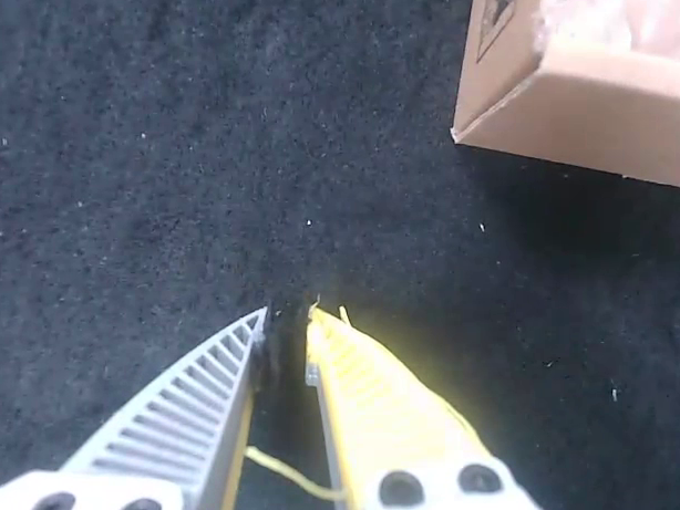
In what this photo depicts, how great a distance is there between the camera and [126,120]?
133mm

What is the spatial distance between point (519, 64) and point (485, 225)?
56 millimetres

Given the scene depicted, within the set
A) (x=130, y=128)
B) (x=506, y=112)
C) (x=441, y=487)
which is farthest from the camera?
(x=130, y=128)

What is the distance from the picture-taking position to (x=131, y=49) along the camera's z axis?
0.138 meters

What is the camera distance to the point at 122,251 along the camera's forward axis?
129 millimetres

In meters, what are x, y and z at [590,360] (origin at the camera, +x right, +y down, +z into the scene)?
(0.066, 0.028, 0.135)

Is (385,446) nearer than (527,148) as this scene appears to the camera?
Yes

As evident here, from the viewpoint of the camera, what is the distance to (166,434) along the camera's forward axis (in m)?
0.086

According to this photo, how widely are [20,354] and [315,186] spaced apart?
0.289 feet

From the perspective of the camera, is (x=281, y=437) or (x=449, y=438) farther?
(x=281, y=437)

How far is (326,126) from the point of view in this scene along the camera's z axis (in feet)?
0.460

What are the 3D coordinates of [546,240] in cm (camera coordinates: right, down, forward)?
(5.7, -0.4, 14.2)

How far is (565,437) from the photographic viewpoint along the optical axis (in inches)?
5.24

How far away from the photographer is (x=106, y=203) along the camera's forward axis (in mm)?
131

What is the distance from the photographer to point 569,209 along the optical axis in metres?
0.143

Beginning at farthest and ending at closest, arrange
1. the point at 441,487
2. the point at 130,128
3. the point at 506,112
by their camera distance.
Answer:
the point at 130,128, the point at 506,112, the point at 441,487

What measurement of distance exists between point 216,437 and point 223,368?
18 millimetres

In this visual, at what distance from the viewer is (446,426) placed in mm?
87

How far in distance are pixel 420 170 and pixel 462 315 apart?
0.136ft

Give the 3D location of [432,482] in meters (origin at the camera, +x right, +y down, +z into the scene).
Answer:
(0.013, 0.033, 0.074)

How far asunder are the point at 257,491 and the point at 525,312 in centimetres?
8.3

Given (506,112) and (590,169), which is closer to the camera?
(506,112)
